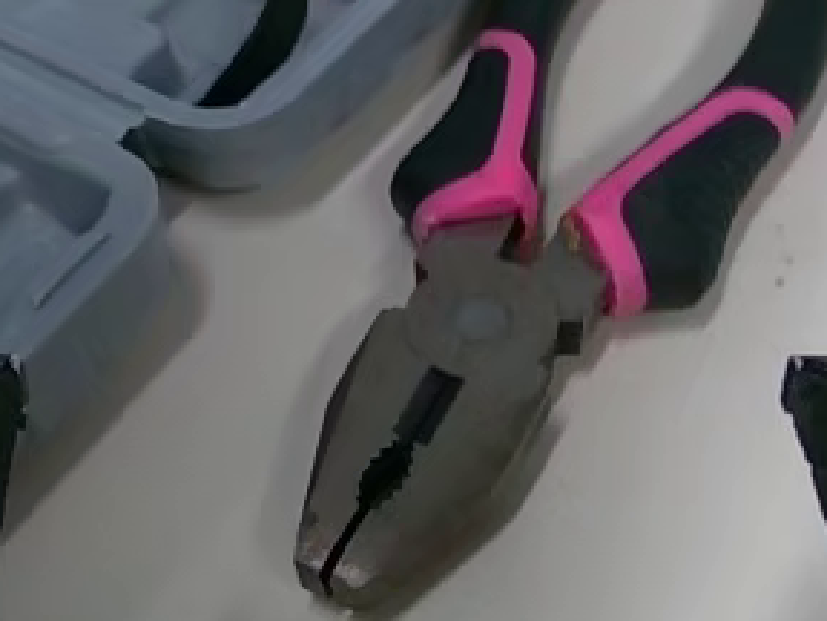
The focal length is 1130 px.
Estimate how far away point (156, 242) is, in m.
0.17
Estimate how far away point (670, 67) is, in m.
0.20
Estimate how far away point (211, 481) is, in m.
0.16
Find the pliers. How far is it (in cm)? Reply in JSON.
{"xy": [443, 392], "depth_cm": 15.5}
